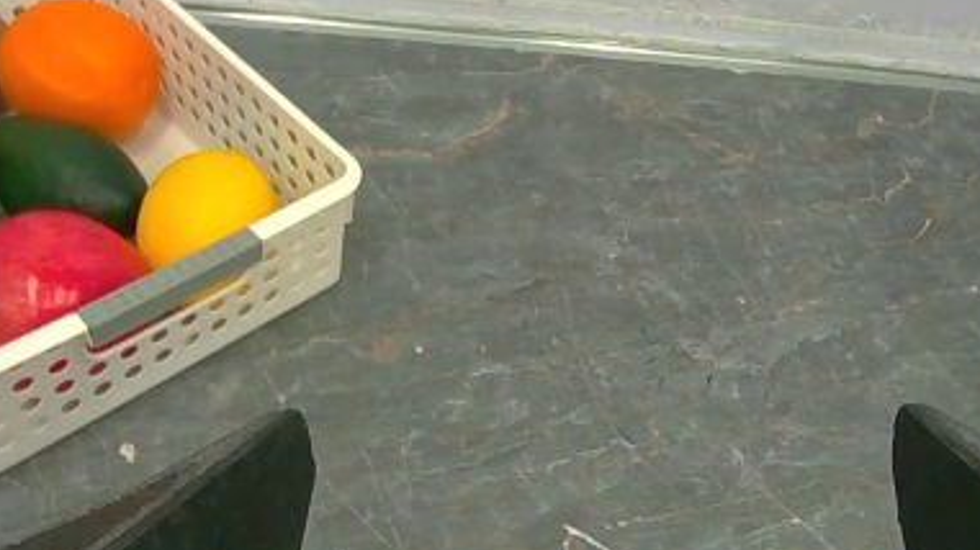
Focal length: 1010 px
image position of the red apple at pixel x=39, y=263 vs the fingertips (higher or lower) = Higher.
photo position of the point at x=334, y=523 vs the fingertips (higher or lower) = Lower.
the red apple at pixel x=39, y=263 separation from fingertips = 360 millimetres.
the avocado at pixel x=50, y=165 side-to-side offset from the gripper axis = Left 265 millimetres.
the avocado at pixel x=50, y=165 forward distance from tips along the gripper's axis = 276 millimetres.
